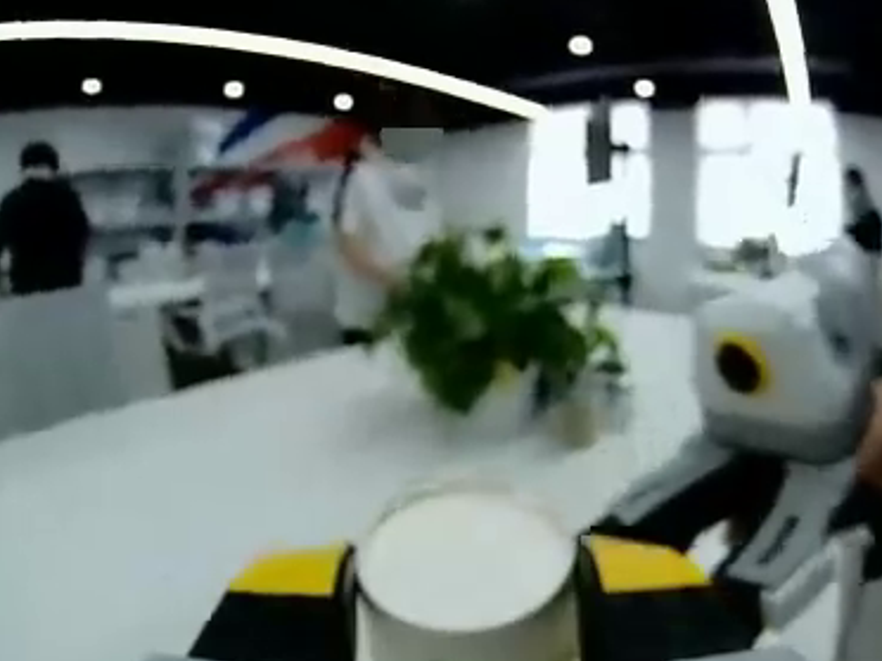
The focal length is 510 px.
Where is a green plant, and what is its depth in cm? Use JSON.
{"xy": [477, 311], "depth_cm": 70.0}
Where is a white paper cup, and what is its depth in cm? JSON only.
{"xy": [465, 567], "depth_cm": 10.4}
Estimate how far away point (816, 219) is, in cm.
397.5
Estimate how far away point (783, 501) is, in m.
0.15
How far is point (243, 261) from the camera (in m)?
2.79
